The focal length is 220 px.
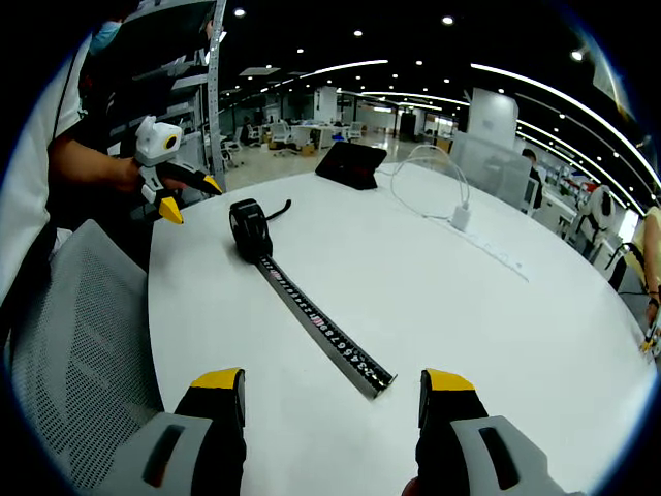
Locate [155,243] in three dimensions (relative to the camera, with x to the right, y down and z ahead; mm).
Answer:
(-397, -43, 364)

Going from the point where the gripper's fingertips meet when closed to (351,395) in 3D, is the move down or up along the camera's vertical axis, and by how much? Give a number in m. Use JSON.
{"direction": "down", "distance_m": 0.061}

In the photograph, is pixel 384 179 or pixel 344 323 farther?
pixel 384 179

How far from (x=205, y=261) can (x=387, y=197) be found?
0.454m

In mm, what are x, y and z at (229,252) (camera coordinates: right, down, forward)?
(-175, -17, 337)

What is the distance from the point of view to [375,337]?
22.8 centimetres

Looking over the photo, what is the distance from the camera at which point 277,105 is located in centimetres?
449.1

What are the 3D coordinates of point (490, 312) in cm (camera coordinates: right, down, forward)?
(22.6, 7.2, 25.4)

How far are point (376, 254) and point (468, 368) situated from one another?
0.219 metres

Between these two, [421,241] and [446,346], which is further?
[421,241]

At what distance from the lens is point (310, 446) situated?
134mm

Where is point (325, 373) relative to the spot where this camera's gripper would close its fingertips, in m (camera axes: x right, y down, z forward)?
(-0.012, 0.045, 0.067)

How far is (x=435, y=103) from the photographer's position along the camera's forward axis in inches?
167.57

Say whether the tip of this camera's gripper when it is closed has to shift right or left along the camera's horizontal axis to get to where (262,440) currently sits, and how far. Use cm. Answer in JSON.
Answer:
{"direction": "left", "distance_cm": 6.5}

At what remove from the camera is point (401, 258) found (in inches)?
13.45

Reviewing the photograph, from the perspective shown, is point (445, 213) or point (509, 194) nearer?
point (445, 213)

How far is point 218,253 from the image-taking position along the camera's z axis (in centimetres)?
33.4

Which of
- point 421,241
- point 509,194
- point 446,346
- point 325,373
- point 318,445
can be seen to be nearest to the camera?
point 318,445

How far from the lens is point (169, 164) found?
277mm

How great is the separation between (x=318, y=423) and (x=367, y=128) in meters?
5.922

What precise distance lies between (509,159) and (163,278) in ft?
4.606

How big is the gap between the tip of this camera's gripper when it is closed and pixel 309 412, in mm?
83

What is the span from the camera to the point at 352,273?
30.9 centimetres

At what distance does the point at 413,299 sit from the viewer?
274 mm

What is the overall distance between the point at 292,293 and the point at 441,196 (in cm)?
56.7

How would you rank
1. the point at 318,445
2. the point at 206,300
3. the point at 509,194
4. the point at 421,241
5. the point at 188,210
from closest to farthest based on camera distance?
the point at 318,445
the point at 206,300
the point at 421,241
the point at 188,210
the point at 509,194

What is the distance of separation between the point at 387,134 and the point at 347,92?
1.627 m
